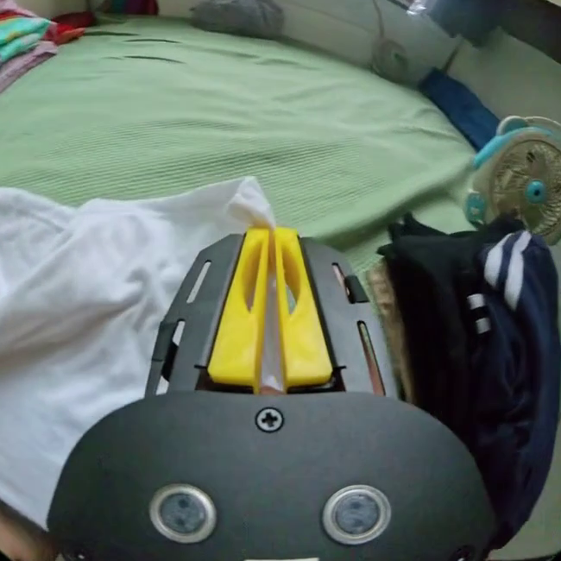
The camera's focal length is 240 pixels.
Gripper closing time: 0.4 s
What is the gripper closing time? 0.4 seconds
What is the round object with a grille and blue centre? A small fan
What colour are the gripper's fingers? The gripper's fingers are yellow.
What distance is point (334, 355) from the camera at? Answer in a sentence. Point (334, 355) is at a depth of 69mm.
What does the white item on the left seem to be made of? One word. Fabric
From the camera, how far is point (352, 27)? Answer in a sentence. Seen from the camera, point (352, 27) lies at a depth of 659mm.
